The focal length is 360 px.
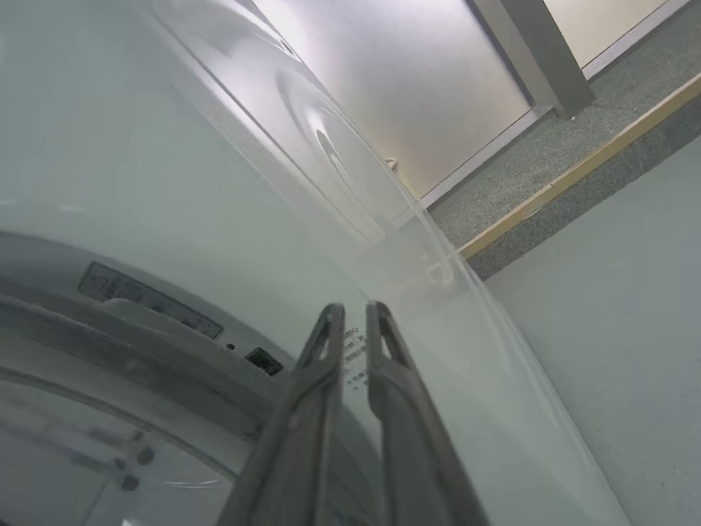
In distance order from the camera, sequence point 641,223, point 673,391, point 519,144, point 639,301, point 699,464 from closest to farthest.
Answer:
point 699,464, point 673,391, point 639,301, point 641,223, point 519,144

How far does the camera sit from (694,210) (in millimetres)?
653

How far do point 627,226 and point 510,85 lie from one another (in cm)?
54.6

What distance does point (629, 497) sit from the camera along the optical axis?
431 mm

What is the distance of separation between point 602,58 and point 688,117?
1.083 feet

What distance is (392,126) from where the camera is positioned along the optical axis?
109.9 centimetres

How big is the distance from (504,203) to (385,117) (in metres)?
0.440

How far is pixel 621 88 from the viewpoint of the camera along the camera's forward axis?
0.876 m

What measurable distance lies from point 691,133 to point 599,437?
717 mm

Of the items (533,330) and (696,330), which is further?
(533,330)

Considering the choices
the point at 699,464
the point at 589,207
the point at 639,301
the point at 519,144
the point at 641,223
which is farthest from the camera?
the point at 519,144

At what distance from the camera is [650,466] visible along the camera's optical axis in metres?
0.440

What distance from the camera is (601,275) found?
0.705 m

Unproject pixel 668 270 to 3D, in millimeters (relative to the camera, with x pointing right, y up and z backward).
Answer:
(557, -14, -609)

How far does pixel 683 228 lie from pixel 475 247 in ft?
1.323

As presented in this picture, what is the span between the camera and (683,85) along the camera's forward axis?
0.729 m

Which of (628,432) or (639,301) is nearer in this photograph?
(628,432)

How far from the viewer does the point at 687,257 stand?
60.0 centimetres

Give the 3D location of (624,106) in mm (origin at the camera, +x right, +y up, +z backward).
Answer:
(649, 371, -823)

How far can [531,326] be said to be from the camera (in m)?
0.739

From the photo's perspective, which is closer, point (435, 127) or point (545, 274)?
point (545, 274)

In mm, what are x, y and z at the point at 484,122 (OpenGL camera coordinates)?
(407, 428, -1087)

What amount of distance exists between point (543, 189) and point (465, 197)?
0.246 meters
